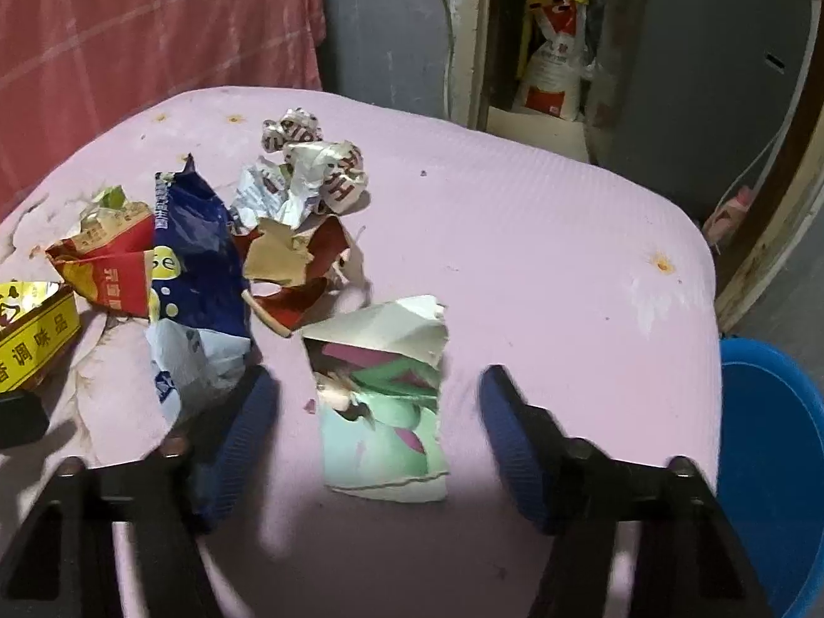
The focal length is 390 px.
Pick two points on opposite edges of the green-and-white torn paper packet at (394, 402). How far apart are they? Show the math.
Physical span ≈ 3.7 cm
Edge pixels: (317, 414), (438, 396)
Span in the image = sqrt((438 - 317)^2 + (414 - 396)^2) = 122 px
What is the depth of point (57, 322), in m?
0.103
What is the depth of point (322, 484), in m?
0.094
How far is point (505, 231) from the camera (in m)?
0.162
